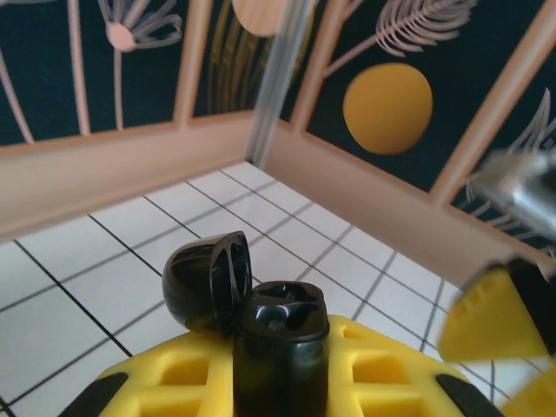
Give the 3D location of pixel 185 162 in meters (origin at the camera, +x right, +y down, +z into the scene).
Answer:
(-0.183, -0.096, 0.691)

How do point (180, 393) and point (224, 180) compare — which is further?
point (224, 180)

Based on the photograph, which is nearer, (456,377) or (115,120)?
(456,377)

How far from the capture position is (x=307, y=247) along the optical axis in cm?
61.4

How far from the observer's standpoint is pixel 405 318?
1.752 feet

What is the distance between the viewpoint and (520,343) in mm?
198

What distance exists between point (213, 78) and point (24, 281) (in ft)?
1.47

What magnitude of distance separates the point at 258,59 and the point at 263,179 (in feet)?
0.83

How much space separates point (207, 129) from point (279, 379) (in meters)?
0.68

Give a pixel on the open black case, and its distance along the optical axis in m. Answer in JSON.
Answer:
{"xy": [282, 347], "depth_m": 0.069}

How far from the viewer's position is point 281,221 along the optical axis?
659 mm

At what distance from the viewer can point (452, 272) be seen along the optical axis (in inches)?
28.15

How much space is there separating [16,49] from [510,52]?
69.7 cm

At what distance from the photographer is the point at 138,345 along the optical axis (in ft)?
1.23

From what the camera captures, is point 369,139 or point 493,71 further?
point 369,139

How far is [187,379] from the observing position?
7.1 cm

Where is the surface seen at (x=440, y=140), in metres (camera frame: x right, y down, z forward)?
(0.314, -0.135, 0.656)

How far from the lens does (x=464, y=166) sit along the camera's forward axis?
64.8cm
